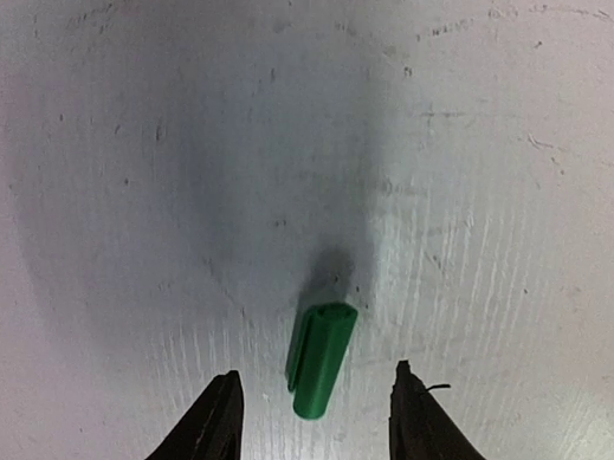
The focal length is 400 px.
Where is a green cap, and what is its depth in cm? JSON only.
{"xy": [325, 330], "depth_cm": 10.8}
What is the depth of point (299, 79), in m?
0.100
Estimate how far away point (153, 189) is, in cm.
10.2
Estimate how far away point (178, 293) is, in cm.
11.0
